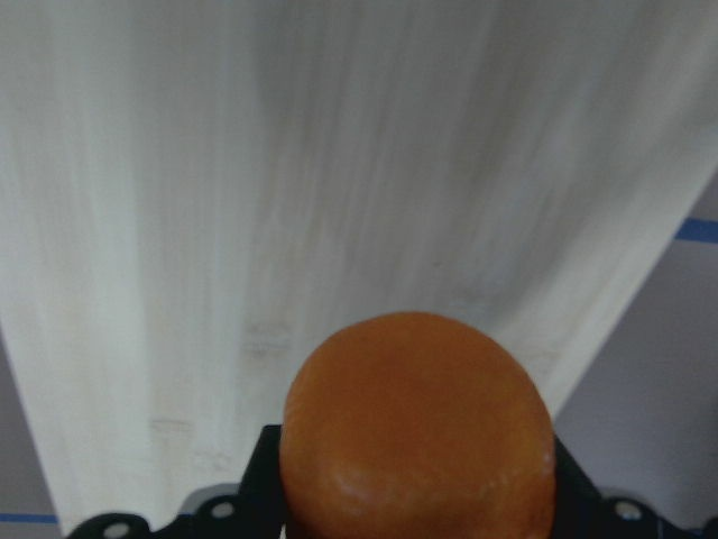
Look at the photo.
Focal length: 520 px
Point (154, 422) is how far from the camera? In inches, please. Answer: 9.4
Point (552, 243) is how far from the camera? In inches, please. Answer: 7.4
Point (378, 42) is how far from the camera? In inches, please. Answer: 5.6
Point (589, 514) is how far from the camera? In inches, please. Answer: 4.4
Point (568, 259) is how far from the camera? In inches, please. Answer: 7.6
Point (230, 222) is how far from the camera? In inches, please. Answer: 6.9
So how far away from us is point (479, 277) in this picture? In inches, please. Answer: 7.7
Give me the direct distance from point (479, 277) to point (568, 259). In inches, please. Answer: 1.3
